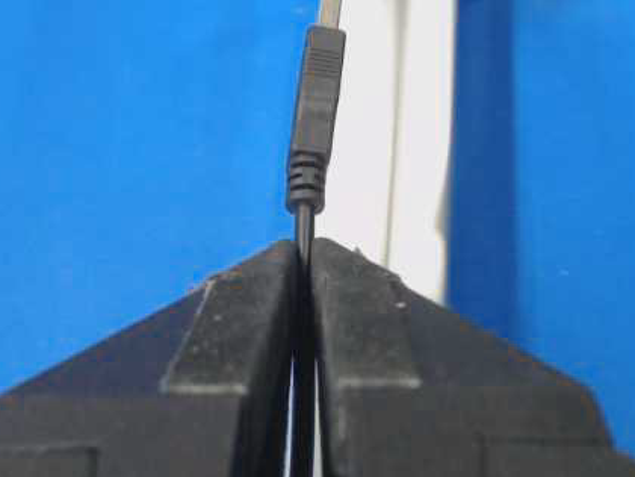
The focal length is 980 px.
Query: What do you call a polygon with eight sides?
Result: An octagon
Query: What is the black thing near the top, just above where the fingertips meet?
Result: A cable plug
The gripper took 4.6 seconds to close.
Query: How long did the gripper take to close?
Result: It took 4.6 seconds to close.
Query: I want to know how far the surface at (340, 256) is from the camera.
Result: 14.2 centimetres
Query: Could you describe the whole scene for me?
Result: Two dark gripper fingers come in from the bottom and pinch a thin black cable with a plug at its end. Behind it is a long white object lying on a bright blue surface. The background looks slightly blurry.
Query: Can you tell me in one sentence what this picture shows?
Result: A gripper with two dark fingers is holding a black cable that has a plug on its end, above a blue surface with a white object on it.
